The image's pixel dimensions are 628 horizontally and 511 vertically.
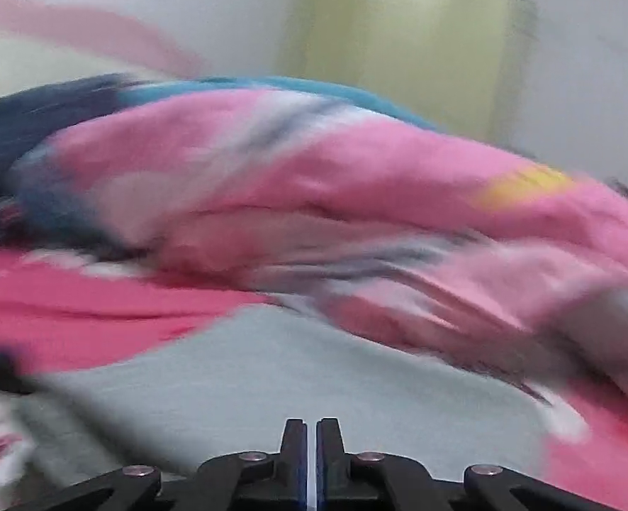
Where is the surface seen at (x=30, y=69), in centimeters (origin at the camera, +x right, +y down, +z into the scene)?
(-74.4, -51.0, 121.2)

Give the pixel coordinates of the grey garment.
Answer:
(317, 373)

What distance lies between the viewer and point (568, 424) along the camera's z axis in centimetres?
45.1

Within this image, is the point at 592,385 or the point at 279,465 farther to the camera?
the point at 592,385

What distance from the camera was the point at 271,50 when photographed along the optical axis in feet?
7.879

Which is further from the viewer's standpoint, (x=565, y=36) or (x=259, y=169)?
(x=565, y=36)

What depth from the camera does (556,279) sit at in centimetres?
55.2

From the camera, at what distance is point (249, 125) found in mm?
663

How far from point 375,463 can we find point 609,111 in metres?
2.744

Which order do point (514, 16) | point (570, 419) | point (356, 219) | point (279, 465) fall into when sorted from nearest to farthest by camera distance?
1. point (279, 465)
2. point (570, 419)
3. point (356, 219)
4. point (514, 16)

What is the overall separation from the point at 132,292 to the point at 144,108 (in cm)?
25.4

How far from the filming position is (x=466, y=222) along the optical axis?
0.647 meters

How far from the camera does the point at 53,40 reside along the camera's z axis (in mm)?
1269

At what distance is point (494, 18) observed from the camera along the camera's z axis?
7.026 feet

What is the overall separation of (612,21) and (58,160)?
8.793 feet

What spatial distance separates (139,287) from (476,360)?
1.377 ft

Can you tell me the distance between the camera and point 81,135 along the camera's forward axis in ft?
2.165

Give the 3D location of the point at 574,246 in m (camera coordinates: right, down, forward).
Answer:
(0.320, -0.017, 0.601)
